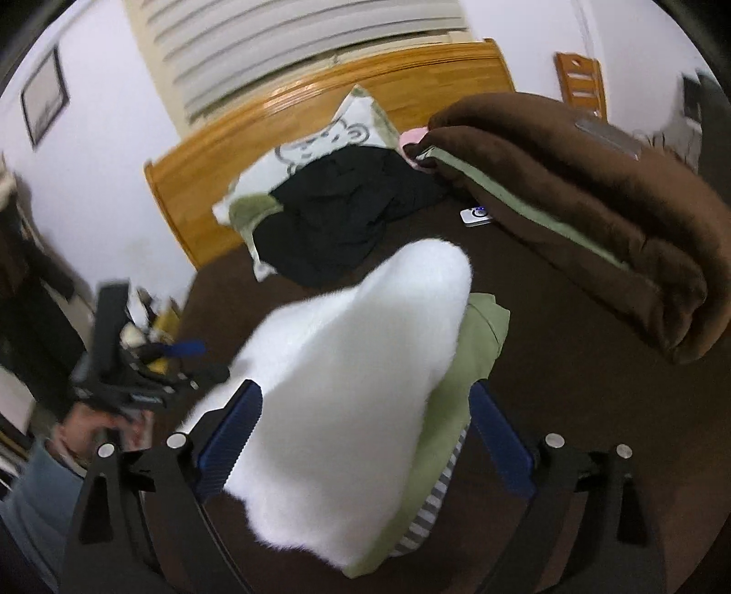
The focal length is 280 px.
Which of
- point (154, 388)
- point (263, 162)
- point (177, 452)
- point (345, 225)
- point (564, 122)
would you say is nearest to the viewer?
point (177, 452)

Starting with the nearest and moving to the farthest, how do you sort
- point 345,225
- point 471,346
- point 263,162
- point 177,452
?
point 177,452 < point 471,346 < point 345,225 < point 263,162

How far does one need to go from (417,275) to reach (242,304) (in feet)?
1.852

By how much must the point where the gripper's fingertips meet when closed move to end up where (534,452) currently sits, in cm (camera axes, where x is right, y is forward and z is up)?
(4.9, -6.7, -0.7)

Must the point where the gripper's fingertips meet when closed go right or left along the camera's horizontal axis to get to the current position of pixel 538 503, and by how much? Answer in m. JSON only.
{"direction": "right", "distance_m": 0.041}

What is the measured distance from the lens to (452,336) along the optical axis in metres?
0.223

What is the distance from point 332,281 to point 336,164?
33.7cm

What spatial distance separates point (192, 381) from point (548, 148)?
2.104ft

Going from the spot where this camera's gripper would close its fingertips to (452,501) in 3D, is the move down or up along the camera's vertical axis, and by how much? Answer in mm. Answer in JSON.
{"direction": "down", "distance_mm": 191}

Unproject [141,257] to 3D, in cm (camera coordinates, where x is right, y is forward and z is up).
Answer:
(-100.0, 96.9, 21.2)

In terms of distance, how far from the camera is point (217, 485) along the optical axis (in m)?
0.065

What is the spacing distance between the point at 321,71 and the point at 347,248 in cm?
66.0

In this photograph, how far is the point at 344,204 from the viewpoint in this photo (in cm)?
66.2

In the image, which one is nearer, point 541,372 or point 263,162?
point 541,372

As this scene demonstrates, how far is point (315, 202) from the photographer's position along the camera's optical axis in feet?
2.240

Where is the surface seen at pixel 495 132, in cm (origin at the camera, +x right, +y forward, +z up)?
(30.6, 50.8, 39.8)

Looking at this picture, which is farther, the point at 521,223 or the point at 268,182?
the point at 268,182

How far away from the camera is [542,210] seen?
0.431 metres

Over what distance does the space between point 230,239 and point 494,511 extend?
1.059 metres

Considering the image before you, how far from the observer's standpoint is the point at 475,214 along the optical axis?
611 mm

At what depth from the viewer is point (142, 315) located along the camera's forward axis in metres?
0.966

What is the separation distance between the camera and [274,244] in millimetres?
756

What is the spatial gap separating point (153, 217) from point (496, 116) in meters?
1.241

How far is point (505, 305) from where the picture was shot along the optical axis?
41.7 cm

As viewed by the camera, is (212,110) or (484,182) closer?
(484,182)

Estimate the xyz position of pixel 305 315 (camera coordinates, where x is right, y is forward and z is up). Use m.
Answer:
(-0.069, 0.335, -0.013)

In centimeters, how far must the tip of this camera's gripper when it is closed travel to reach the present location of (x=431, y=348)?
9.5
